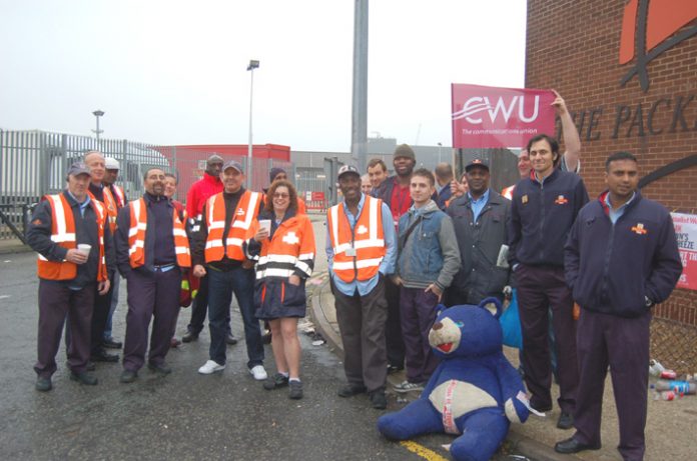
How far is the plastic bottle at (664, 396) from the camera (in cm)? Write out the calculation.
Edge pixels: (654, 395), (677, 395)
Real span: about 19.5 cm
Apparent span = 677 - 654 = 23 px
Focal length: about 560 px
Distance = focal length * real span / apparent span = 560 * 19.5 / 23 = 474.8 cm
